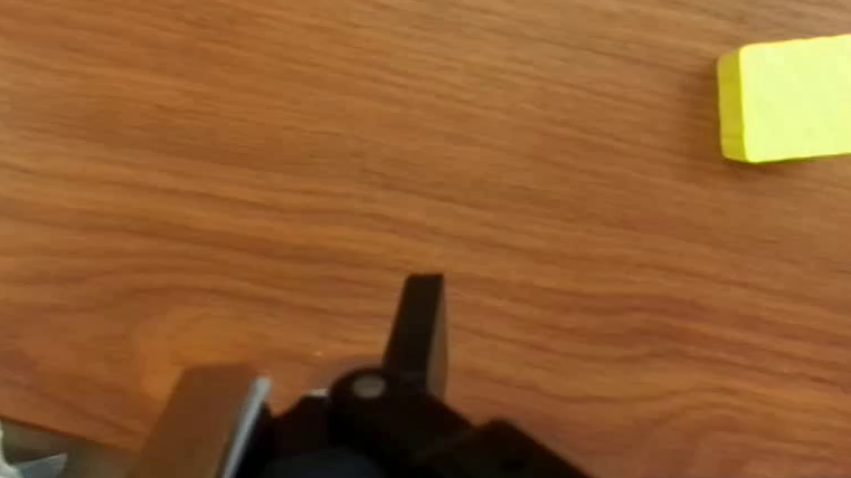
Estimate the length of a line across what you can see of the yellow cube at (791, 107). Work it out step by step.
True size ≈ 3.0 cm
Opposite edges: (785, 40), (797, 159)
Size in the image = sqrt((797 - 785)^2 + (159 - 40)^2) = 120 px
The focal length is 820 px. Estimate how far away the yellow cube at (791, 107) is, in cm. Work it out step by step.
Distance = focal length * true size / size in the image = 820 * 3.0 / 120 = 20.5 cm
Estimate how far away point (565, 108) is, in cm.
24.6
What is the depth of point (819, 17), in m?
0.238
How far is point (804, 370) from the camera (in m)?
0.250
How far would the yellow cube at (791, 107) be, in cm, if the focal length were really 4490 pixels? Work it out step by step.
Distance = focal length * true size / size in the image = 4490 * 3.0 / 120 = 112.2 cm
